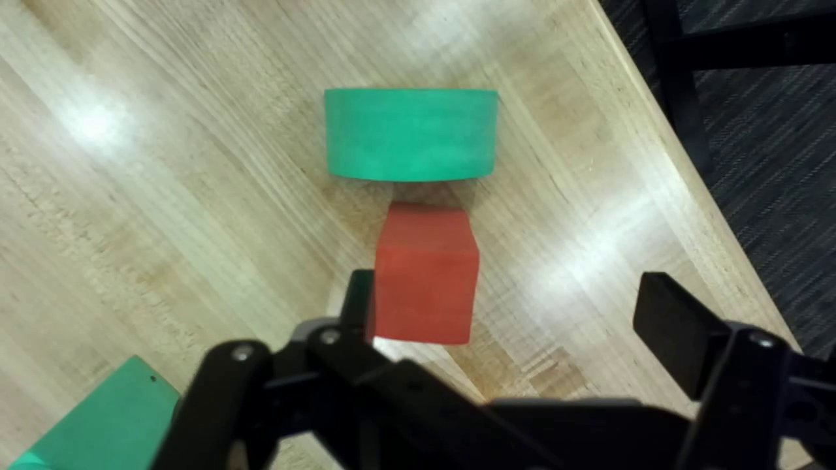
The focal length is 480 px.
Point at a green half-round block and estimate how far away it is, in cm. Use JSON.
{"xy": [405, 134], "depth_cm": 19.5}
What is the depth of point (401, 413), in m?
0.083
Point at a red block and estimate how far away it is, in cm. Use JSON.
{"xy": [428, 250], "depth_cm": 16.8}
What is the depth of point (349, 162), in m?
0.207
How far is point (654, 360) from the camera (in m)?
0.264
